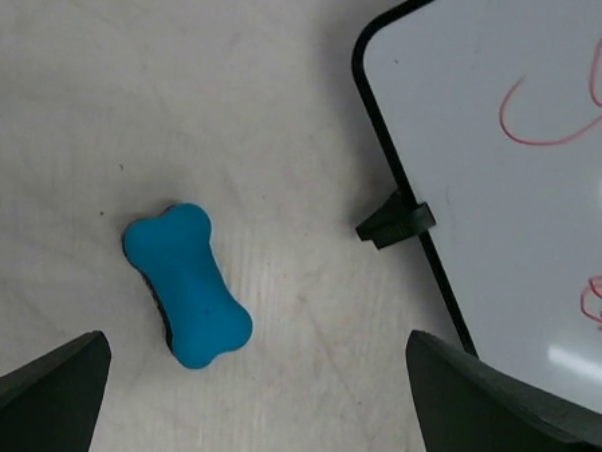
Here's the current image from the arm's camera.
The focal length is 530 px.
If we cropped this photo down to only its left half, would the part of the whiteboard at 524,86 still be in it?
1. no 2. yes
1. no

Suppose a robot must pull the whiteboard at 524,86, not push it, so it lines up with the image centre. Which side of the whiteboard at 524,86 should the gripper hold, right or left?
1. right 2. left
2. left

